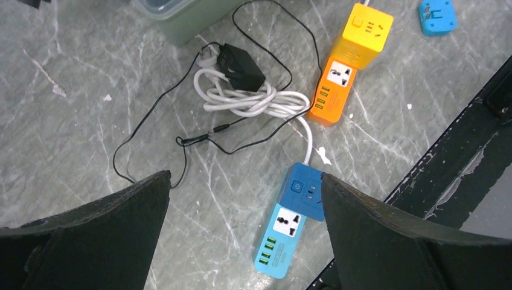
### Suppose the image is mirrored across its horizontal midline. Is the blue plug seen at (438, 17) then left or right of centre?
right

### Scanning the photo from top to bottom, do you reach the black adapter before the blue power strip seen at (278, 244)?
yes

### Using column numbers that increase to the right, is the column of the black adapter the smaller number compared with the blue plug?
yes

